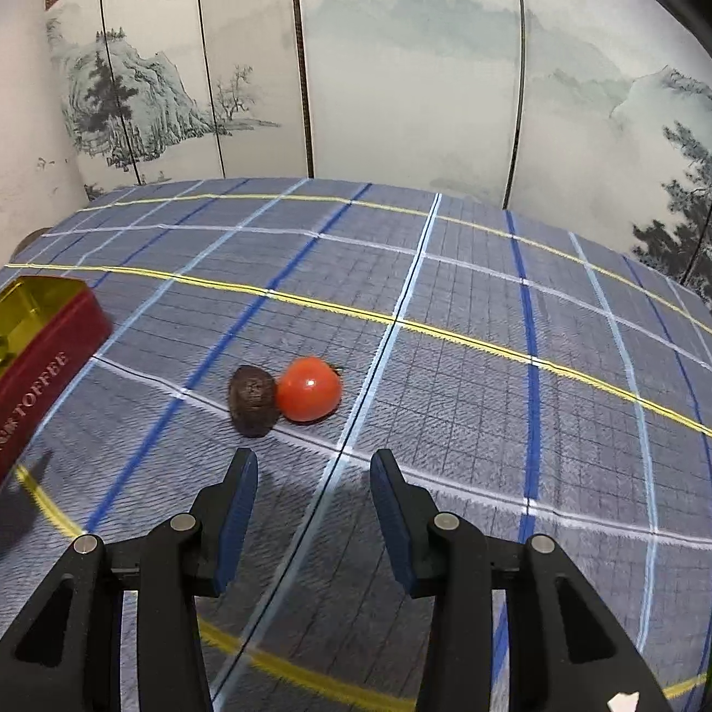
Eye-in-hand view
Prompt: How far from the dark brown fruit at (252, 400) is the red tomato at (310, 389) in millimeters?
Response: 29 mm

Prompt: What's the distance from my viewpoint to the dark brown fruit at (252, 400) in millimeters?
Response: 159 mm

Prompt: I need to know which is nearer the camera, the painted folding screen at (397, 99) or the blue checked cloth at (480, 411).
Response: the blue checked cloth

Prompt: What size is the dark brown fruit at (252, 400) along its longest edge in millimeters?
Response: 37 mm

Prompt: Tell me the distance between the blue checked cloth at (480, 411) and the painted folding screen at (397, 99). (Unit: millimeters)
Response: 732 mm

